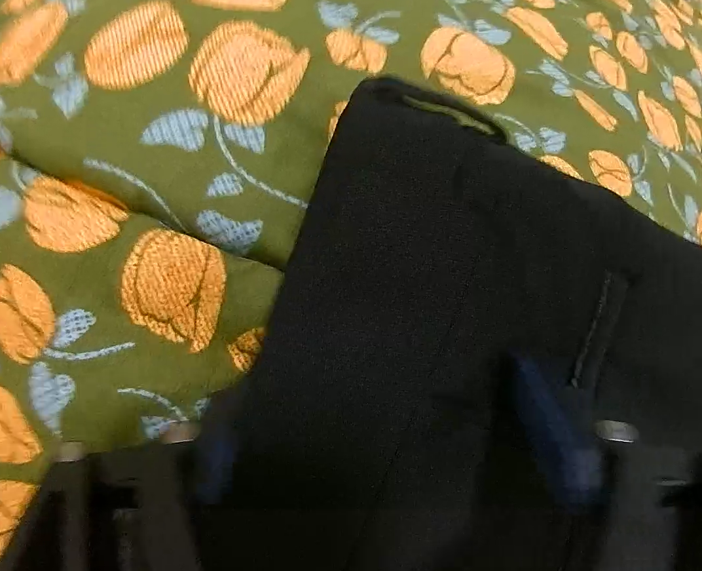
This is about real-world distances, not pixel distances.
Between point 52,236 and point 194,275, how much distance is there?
5.3 cm

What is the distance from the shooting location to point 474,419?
0.101m

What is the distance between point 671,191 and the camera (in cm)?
16.9

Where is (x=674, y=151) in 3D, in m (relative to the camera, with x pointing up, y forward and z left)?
(0.081, 0.184, -0.204)

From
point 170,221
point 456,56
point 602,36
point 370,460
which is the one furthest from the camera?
point 602,36

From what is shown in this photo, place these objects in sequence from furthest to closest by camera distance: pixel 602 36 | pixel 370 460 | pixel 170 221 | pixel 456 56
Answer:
pixel 602 36
pixel 456 56
pixel 170 221
pixel 370 460

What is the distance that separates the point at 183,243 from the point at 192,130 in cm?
4.1

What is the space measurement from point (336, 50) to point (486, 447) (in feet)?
0.504

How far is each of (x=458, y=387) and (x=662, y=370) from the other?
0.090 metres

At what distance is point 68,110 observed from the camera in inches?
4.57

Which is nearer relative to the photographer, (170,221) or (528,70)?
(170,221)

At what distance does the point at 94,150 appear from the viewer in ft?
0.376

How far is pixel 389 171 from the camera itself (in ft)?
0.357

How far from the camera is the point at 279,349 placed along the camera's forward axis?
0.099m

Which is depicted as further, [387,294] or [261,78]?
[261,78]

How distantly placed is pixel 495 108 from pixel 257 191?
10.8cm

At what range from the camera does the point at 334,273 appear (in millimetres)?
106

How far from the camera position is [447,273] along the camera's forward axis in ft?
0.350

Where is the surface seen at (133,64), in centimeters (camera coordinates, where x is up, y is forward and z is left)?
(8.3, 12.5, 8.8)

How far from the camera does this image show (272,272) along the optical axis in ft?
0.384

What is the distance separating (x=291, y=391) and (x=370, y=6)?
0.170 metres

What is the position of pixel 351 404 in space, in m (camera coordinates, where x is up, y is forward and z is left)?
(-0.029, 0.097, 0.000)
